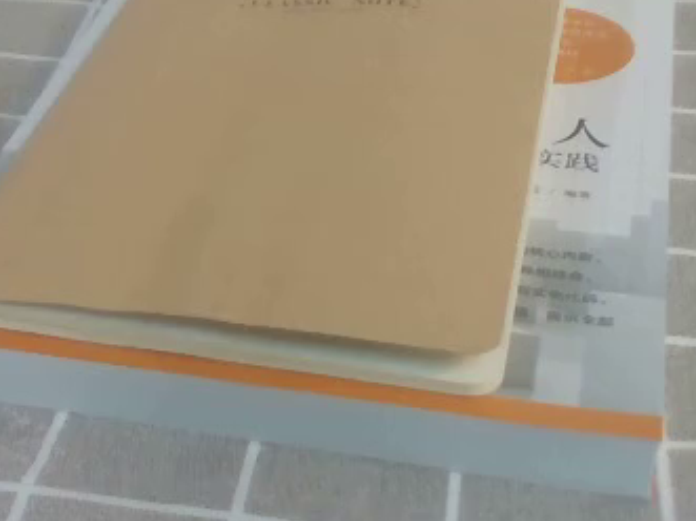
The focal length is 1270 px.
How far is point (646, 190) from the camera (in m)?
0.355
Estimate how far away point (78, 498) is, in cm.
28.8
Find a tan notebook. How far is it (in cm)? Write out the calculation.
Location: (287, 154)
Edges: (57, 102), (531, 171)
Apparent size = √((531 − 57)² + (171 − 102)²) = 479 px
Real size ≈ 13.7 cm
Distance = focal length × real size / apparent size = 1270 × 13.7 / 479 = 36.3 cm
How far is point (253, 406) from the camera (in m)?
0.297
